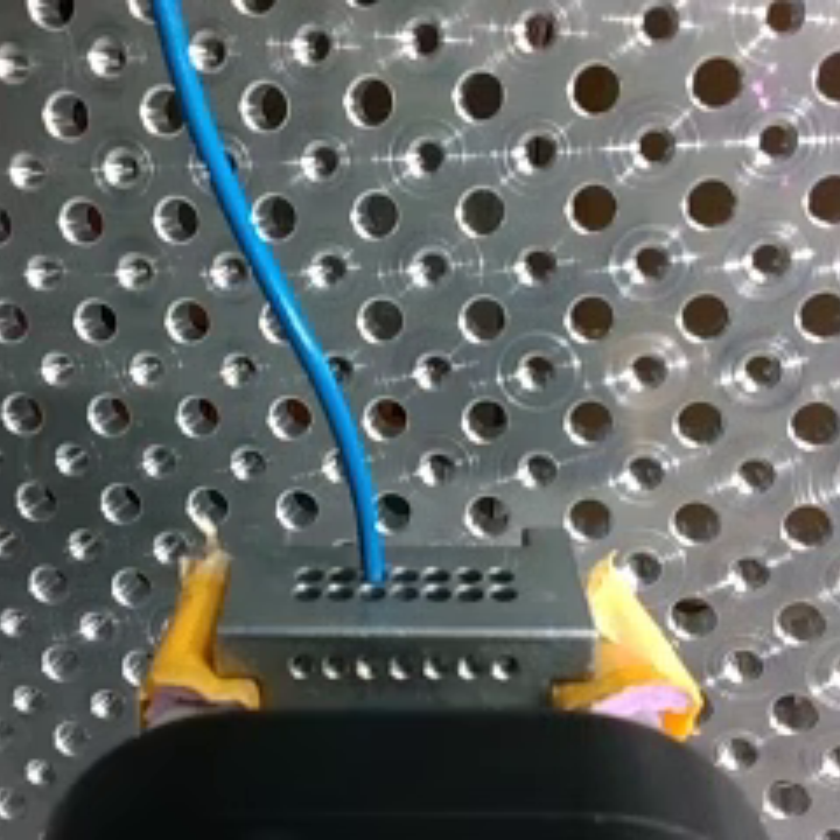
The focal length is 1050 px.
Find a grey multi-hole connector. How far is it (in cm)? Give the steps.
Pixel: (460, 638)
Endpoints: (217, 623), (588, 616)
Apparent size = sqrt((588 - 217)**2 + (623 - 616)**2) = 371 px
Physical size ~ 4.3 cm
Depth = focal length * physical size / apparent size = 1050 * 4.3 / 371 = 12.2 cm
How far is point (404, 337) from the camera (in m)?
0.20
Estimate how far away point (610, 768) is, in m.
0.09
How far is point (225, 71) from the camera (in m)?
0.20
